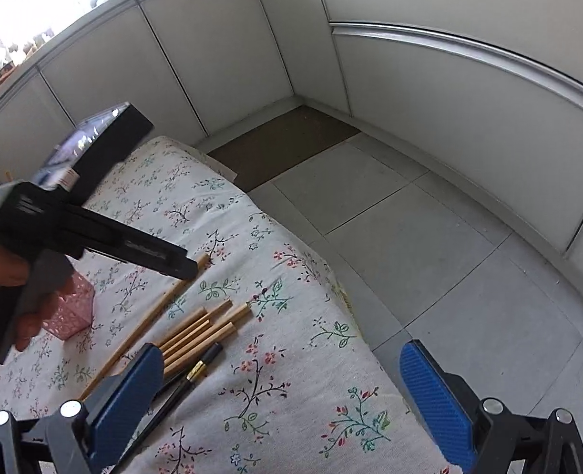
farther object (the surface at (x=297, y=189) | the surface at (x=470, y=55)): the surface at (x=297, y=189)
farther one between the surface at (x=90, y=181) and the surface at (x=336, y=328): the surface at (x=336, y=328)
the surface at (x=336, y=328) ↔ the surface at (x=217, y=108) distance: 105 cm
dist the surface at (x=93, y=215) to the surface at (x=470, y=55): 59 cm
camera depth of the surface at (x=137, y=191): 47 cm
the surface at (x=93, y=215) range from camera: 14 cm
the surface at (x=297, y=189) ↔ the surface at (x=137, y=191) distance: 48 cm
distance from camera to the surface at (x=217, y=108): 104 cm
